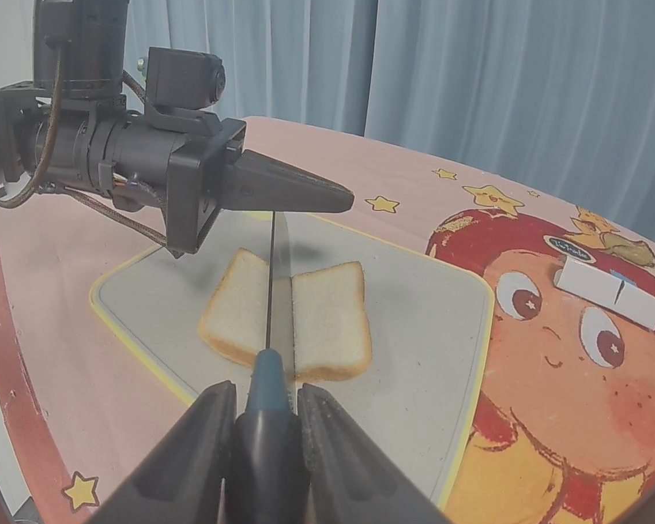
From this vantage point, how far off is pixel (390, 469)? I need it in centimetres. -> About 6.0 cm.
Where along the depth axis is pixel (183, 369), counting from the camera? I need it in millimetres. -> About 150 mm.
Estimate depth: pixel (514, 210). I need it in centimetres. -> About 35.5 cm.
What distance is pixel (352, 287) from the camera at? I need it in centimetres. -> About 18.8 cm.
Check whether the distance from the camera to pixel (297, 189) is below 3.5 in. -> Nope.
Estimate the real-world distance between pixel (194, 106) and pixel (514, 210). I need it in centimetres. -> About 38.0 cm.
